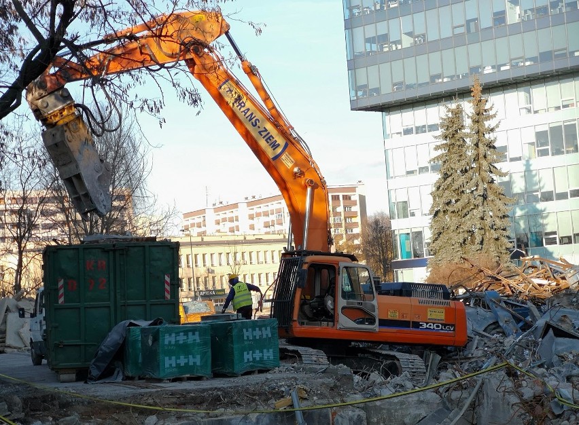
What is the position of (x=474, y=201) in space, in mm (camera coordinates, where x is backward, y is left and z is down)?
(-44844, -10389, -593)

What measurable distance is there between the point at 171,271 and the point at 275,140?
4.67 metres

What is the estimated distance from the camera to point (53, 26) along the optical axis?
10.9 m

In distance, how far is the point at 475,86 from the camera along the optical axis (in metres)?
45.8

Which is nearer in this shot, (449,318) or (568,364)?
(568,364)

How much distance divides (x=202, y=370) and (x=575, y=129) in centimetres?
4377

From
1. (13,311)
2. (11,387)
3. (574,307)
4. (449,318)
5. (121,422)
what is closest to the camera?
(121,422)

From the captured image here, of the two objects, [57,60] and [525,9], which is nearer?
[57,60]

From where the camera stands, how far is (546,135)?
169 feet

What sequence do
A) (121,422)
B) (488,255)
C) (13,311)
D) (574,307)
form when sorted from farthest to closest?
(488,255)
(13,311)
(574,307)
(121,422)

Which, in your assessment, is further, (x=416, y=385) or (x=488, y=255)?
(x=488, y=255)

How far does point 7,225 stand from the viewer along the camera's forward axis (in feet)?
122

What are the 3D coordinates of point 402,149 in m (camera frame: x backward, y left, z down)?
(-56.59, -8.04, -4.52)

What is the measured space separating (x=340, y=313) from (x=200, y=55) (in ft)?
19.4

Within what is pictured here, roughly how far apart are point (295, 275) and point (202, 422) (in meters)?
5.95

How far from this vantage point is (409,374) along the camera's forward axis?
47.1 ft

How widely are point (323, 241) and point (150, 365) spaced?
583 centimetres

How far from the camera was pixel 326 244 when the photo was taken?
17.1 metres

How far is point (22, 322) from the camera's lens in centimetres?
2900

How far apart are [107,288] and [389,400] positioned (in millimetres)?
5367

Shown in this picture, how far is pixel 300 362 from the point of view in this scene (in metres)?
14.3

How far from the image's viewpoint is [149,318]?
1386 cm

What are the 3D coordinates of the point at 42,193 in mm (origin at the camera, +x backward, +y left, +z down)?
(-36062, 11186, -877)
